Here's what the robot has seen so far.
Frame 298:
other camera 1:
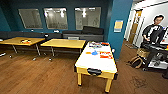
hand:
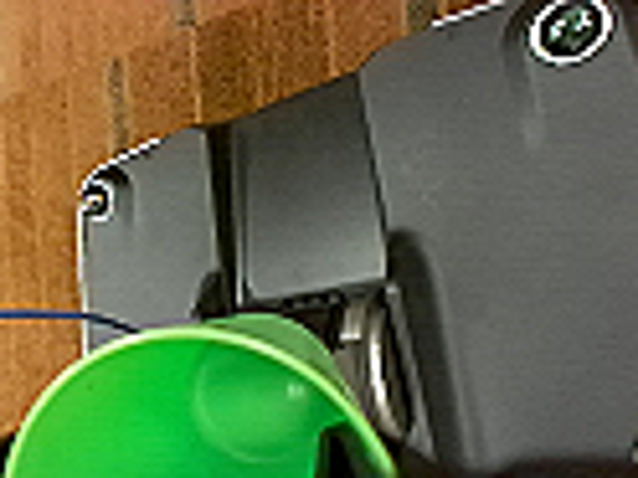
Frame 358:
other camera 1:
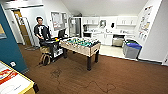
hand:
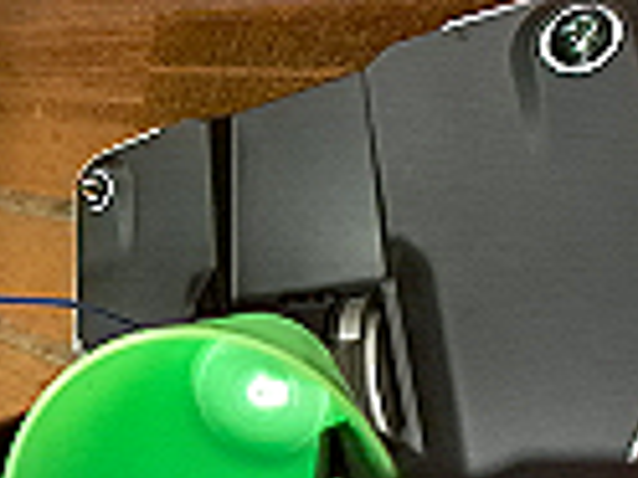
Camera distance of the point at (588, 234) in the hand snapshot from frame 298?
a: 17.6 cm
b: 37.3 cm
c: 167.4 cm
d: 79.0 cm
b
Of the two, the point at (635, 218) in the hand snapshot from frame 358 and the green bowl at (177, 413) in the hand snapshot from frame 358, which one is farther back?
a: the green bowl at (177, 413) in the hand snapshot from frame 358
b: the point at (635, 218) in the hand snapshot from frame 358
b
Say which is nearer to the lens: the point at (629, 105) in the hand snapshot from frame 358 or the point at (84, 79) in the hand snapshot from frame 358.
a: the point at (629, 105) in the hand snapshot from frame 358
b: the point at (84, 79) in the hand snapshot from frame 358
a
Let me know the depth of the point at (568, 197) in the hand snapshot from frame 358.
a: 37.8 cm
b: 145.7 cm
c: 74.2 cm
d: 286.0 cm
a
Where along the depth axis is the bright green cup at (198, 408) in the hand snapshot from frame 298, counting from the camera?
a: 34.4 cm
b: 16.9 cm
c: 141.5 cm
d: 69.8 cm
b
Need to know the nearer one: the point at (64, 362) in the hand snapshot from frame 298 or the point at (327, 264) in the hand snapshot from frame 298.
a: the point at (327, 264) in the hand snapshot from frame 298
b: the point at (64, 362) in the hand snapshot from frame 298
a
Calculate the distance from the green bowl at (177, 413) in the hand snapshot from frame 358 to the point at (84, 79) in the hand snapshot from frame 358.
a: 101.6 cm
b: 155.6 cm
a
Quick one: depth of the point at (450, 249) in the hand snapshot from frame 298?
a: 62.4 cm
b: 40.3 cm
b
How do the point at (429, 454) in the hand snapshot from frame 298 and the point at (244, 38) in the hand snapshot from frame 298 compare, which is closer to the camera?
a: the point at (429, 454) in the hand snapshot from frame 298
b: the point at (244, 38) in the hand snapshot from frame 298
a
